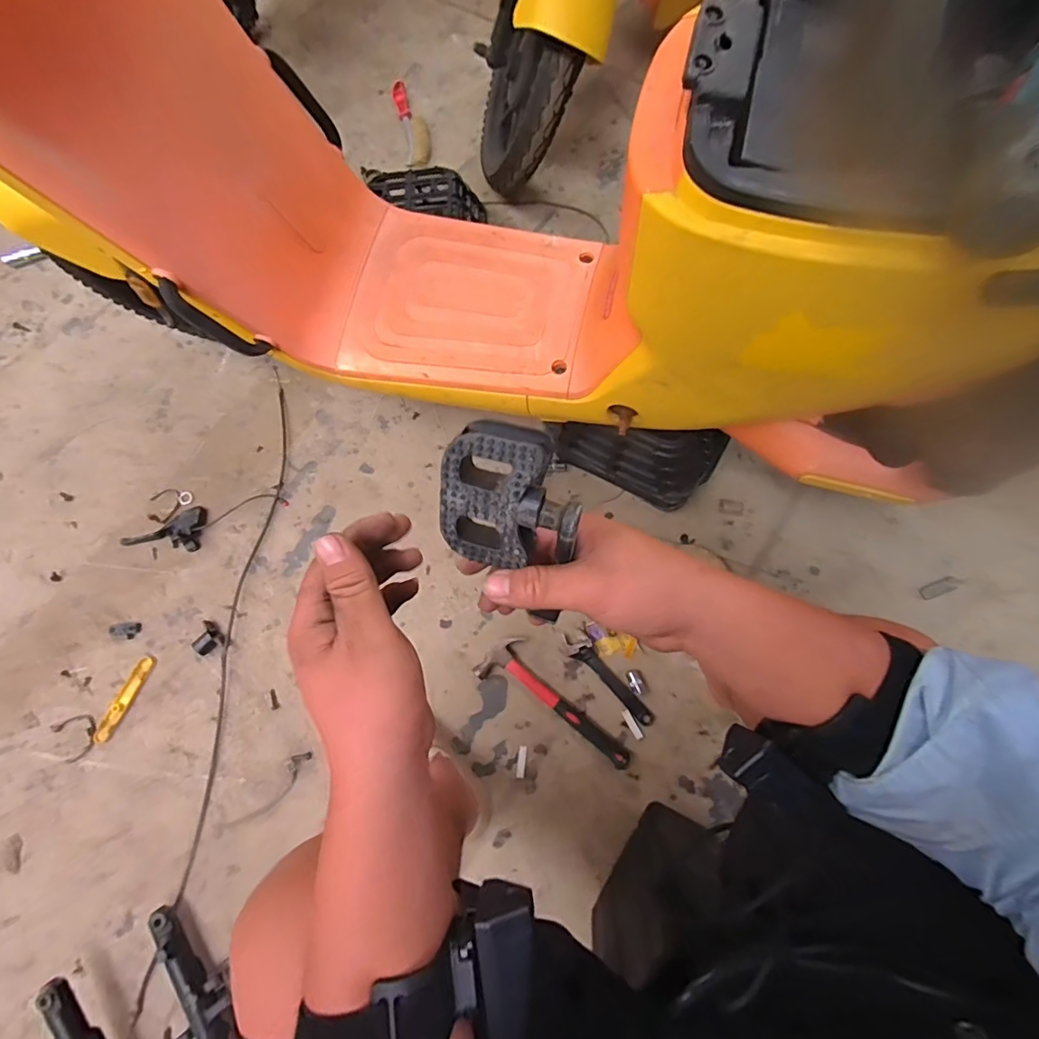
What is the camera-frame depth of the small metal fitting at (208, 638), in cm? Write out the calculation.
Opposite edges: (191, 647), (220, 628)
Physical size across the line of sight ≈ 6.2 cm
Apparent size = √((220 - 191)² + (647 - 628)²) = 35 px
Focal length ≈ 510 px
Depth = focal length · physical size / apparent size = 510 · 6.2 / 35 = 90.3 cm
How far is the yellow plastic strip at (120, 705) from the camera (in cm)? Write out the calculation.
Opposite edges: (153, 657), (94, 744)
Physical size across the line of sight ≈ 18.7 cm
Apparent size = √((153 - 94)² + (744 - 657)²) = 105 px
Depth = focal length · physical size / apparent size = 510 · 18.7 / 105 = 90.8 cm
